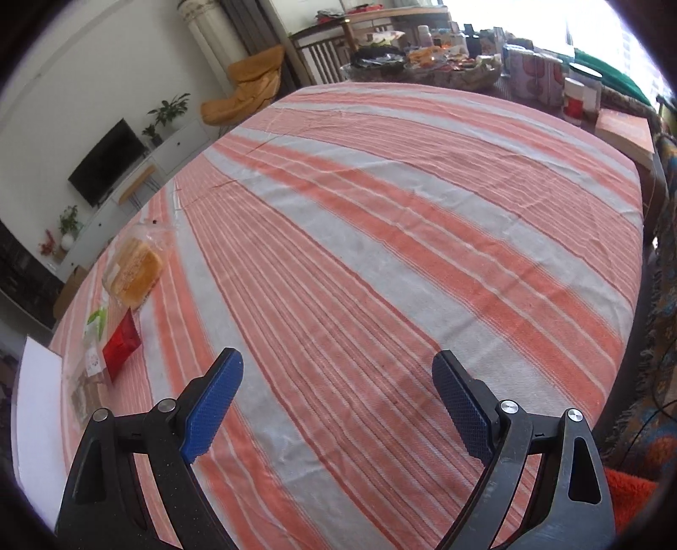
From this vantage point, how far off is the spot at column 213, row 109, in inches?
60.5
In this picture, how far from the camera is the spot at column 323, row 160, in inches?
10.1
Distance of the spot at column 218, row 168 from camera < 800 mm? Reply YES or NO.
YES.
